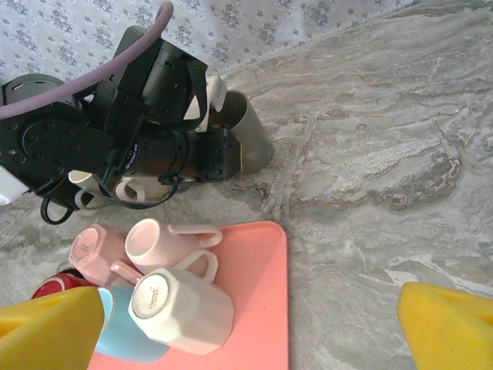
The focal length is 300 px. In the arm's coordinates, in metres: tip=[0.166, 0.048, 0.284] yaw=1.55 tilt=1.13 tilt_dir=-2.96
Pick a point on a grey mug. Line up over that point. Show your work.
Grey mug: pixel (250, 135)
Where the gripper would land: below the image
Gap right in the image ≈ -0.077 m
Gap up in the image ≈ 0.294 m
Image right, in the arm's axes = (cos(yaw), sin(yaw)) = (cos(1.55), sin(1.55)) = (0.021, 1.000)
Image up, in the arm's axes = (-sin(yaw), cos(yaw)) = (-1.000, 0.021)
Move = gap right · image right + gap up · image up = -0.077 · (0.021, 1.000) + 0.294 · (-1.000, 0.021) = (-0.296, -0.071) m
Goal = tip + move = (0.166, 0.048) + (-0.296, -0.071) = (-0.130, -0.023) m
Length of the move = √((-0.296)² + (-0.071)²) = 0.304 m
Already lined up (within 0.02 m)? 0.304 ≥ 0.02, so no
